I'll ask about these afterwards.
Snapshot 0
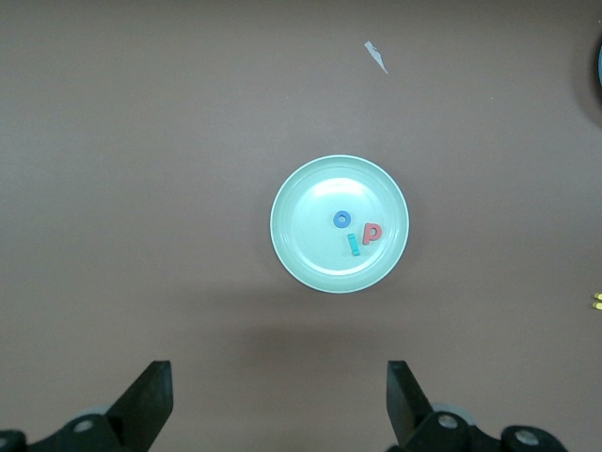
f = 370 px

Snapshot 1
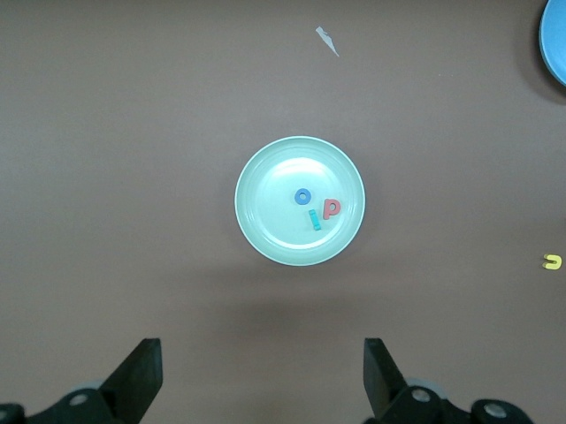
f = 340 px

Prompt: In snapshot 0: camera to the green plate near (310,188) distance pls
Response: About 53.5 cm.

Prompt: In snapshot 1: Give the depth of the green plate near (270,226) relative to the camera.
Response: 54.1 cm.

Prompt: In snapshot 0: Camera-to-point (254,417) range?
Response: The camera is 56.4 cm from point (254,417).

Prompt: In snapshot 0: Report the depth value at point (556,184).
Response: About 54.1 cm.

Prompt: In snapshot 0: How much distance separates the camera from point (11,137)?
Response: The depth is 54.1 cm.

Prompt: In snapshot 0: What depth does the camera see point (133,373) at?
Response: It's about 56.1 cm away.

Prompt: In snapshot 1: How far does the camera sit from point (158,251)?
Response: Close to 55.4 cm.

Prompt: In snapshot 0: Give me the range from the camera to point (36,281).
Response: 55.4 cm or so.

